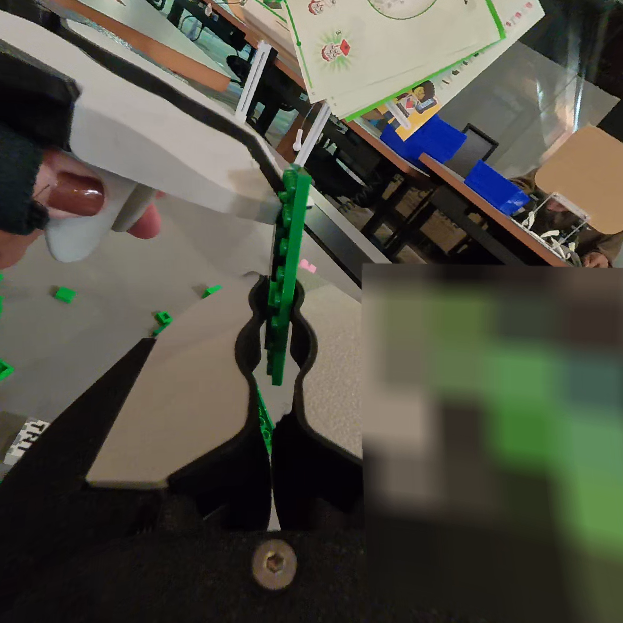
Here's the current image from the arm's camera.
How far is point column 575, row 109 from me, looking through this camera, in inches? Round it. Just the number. 133
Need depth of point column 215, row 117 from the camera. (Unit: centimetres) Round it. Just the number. 12
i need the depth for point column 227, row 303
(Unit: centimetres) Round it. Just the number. 11
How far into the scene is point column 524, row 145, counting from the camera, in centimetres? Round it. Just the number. 352
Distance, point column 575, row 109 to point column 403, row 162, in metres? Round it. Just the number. 2.74
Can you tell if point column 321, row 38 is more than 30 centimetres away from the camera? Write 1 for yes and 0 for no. 1
